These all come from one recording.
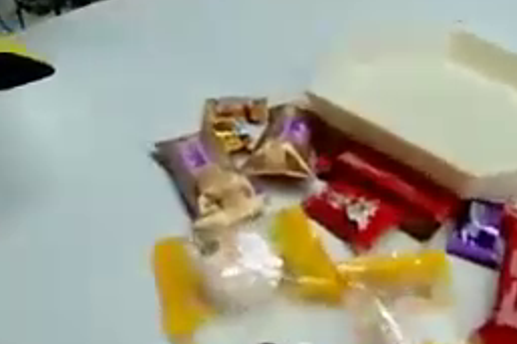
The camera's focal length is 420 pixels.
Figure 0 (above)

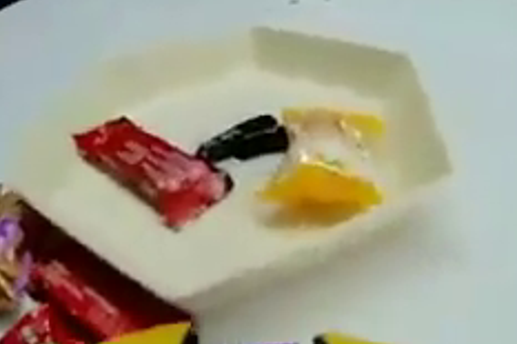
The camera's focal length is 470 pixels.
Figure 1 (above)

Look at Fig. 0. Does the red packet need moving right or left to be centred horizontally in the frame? left
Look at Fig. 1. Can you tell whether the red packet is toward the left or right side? left
